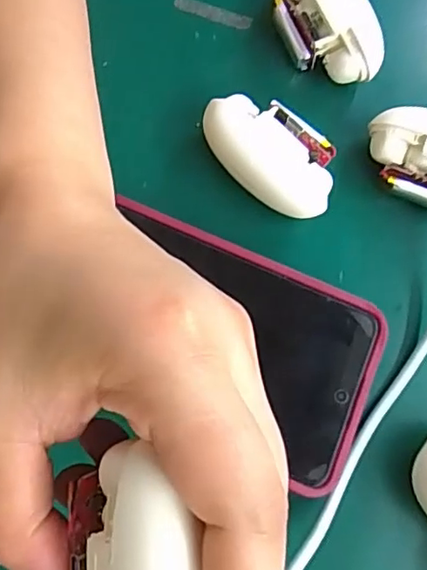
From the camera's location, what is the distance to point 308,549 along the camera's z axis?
22.7 cm

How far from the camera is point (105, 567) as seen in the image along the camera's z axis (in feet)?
0.430

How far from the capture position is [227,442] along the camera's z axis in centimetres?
11.9

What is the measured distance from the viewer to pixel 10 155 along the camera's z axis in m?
0.163

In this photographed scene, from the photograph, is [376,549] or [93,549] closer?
[93,549]

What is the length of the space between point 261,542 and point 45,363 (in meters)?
0.059

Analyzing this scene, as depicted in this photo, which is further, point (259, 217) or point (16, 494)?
point (259, 217)

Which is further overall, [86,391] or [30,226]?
[30,226]

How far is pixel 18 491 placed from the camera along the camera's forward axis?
0.140 meters

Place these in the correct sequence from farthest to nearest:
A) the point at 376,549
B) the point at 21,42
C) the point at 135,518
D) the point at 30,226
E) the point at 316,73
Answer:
1. the point at 316,73
2. the point at 376,549
3. the point at 21,42
4. the point at 30,226
5. the point at 135,518

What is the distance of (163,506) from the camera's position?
127 millimetres

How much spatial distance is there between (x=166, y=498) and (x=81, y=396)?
0.029m

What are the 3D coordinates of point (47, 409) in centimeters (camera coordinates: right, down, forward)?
(-4.0, 3.0, 13.8)

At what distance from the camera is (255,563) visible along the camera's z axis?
0.119m

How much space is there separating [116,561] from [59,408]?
0.116ft

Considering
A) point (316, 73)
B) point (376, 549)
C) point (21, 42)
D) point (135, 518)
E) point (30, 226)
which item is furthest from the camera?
point (316, 73)

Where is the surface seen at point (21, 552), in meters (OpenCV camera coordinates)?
(-0.047, 0.064, 0.140)

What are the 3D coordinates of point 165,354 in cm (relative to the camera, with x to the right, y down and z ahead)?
(-1.0, 1.4, 12.1)

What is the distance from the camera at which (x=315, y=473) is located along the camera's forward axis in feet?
0.761

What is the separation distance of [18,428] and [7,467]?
1.0 cm

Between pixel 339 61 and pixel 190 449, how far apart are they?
20.5cm

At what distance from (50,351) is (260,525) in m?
0.058

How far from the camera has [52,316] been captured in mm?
130
